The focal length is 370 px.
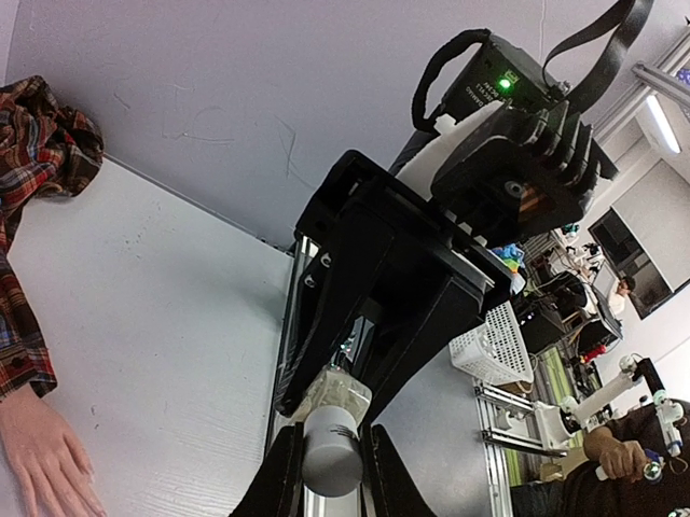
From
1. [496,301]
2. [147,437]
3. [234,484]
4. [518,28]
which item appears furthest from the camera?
[518,28]

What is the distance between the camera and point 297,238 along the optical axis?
2.452 ft

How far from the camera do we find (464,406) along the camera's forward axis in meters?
0.753

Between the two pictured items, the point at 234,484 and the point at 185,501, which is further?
the point at 234,484

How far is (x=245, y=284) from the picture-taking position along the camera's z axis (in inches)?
24.64

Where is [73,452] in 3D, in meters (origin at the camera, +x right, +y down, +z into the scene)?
(-0.287, 0.220, 0.290)

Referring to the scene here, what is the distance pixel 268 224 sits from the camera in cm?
73.2

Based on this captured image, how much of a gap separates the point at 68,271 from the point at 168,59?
0.374 m

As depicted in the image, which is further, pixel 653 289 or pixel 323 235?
pixel 653 289

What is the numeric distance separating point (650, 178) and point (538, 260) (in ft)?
11.064

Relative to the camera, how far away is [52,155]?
44.6 centimetres

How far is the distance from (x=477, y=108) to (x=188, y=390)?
468 millimetres

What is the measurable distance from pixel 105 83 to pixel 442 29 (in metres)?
0.585

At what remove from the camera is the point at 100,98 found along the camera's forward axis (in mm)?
546

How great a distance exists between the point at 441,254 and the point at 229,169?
58.4 centimetres

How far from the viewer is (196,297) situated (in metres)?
0.550

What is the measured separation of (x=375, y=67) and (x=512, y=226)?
501 mm

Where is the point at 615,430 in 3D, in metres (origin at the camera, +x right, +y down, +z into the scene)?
(0.776, 0.495, 0.732)

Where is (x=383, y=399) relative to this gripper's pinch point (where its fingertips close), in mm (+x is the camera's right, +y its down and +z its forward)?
(17, 2, 33)

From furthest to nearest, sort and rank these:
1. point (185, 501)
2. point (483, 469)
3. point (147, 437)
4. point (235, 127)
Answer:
point (483, 469) → point (235, 127) → point (147, 437) → point (185, 501)

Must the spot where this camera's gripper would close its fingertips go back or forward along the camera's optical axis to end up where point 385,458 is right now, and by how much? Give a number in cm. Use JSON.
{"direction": "back", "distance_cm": 1.9}

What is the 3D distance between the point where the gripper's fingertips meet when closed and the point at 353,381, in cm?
2.8

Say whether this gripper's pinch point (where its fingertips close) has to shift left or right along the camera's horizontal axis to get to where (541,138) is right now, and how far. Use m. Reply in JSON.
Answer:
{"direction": "right", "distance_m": 0.049}

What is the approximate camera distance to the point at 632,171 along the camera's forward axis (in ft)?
13.862

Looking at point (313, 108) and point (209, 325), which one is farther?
point (313, 108)

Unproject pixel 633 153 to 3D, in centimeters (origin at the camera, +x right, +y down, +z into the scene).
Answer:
(452.6, -150.6, 417.7)

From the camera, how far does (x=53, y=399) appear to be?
32.4cm
